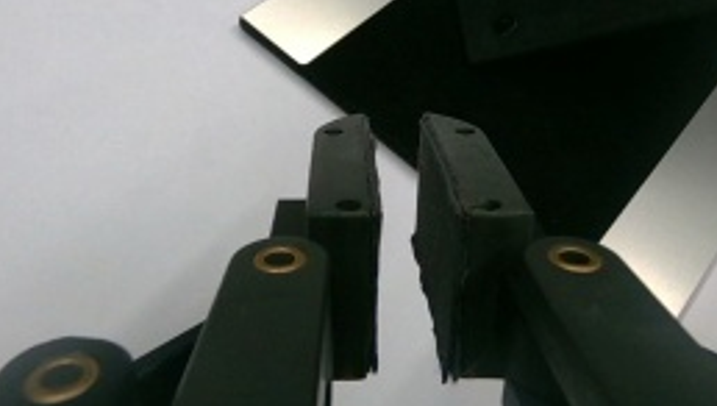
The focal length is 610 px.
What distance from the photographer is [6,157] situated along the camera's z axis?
0.166 m

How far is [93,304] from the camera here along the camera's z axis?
5.91 inches

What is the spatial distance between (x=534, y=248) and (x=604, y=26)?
128mm

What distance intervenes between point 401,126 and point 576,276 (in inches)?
4.79

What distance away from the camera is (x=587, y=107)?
205 mm

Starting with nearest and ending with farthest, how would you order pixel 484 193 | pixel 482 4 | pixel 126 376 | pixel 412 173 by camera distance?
pixel 126 376
pixel 484 193
pixel 412 173
pixel 482 4

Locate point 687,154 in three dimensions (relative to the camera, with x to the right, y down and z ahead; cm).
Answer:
(11.1, -1.6, 20.2)

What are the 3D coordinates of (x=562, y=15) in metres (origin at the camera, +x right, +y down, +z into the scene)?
(0.064, -0.059, 0.188)

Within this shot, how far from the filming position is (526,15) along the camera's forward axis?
0.196 meters

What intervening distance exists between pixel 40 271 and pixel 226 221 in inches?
1.89

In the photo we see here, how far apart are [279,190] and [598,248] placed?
0.109 m

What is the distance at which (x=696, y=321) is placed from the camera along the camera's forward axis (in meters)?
0.174

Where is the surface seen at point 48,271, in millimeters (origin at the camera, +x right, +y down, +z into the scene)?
(-79, 17, 152)

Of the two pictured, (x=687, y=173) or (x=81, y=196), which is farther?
(x=687, y=173)

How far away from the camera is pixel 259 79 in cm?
19.1

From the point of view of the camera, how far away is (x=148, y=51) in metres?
0.191

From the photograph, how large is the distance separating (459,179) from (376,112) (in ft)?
0.337

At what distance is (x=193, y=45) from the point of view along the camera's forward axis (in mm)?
194

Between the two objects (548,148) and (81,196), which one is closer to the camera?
(81,196)

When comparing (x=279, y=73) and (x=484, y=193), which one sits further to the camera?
(x=279, y=73)

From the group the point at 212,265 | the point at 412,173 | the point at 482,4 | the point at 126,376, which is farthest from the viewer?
the point at 482,4

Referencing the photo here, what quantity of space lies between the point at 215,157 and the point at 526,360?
0.395ft

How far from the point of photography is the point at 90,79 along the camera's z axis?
182 millimetres
